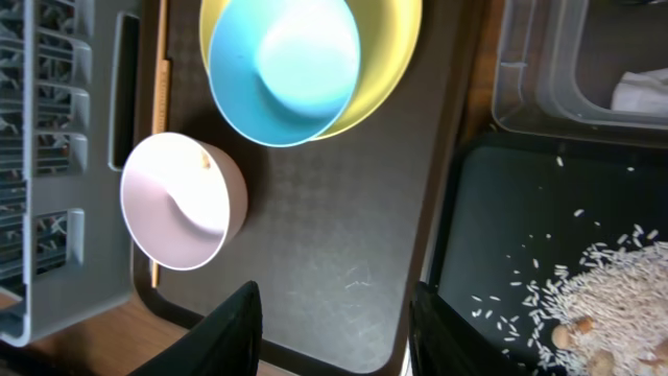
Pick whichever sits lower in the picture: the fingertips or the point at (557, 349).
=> the point at (557, 349)
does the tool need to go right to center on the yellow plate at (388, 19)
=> yes
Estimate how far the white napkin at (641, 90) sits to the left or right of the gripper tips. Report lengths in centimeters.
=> 17.9 to the right
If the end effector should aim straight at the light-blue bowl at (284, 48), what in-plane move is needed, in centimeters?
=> 4.0 to the left; 5.9 up
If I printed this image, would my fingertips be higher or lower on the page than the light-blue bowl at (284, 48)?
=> lower
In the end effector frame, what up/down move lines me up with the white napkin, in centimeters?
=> 4.1 up
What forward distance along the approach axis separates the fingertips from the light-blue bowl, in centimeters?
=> 23.1
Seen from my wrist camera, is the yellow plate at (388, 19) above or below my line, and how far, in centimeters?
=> 8.0 up
